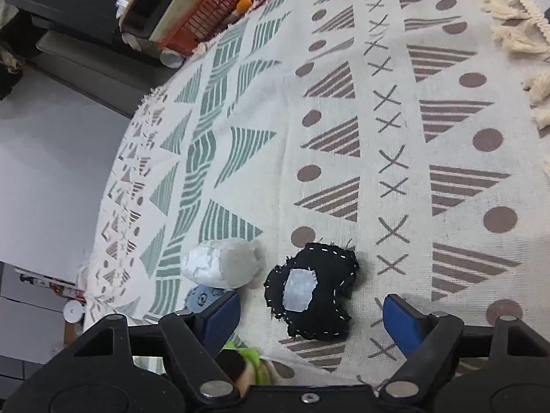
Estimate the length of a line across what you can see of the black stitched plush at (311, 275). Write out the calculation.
Actual size ≈ 5.4 cm
Edges: (301, 336), (317, 242)
Size in pixels = √((317 − 301)² + (336 − 242)²) = 95 px
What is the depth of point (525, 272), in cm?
12.0
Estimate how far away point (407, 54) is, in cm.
19.2
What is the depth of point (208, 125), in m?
0.338
